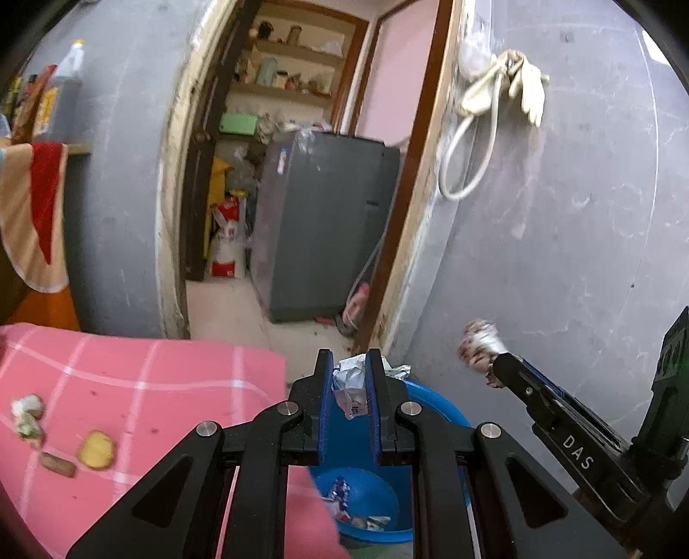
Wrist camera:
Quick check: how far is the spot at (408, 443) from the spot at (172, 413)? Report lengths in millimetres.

About 211 millimetres

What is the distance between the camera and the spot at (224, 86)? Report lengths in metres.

About 0.930 metres

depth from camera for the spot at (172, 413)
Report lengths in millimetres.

About 174 millimetres

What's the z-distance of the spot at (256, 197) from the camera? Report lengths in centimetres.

About 140.7 centimetres

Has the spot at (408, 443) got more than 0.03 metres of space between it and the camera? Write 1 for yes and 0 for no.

1

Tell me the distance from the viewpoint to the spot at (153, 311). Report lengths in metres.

About 0.563 metres

